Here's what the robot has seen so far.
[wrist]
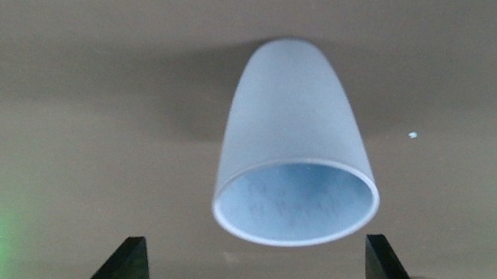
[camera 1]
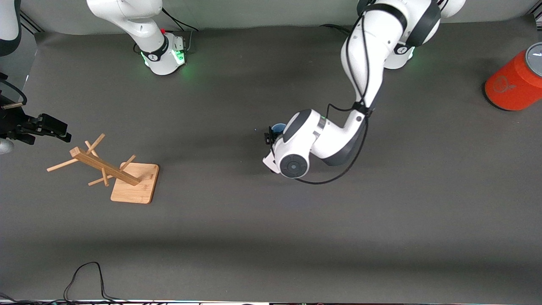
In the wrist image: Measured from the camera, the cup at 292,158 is 16 cm away.
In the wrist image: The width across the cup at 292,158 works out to 7 cm.
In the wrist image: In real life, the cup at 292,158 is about 12 cm long.
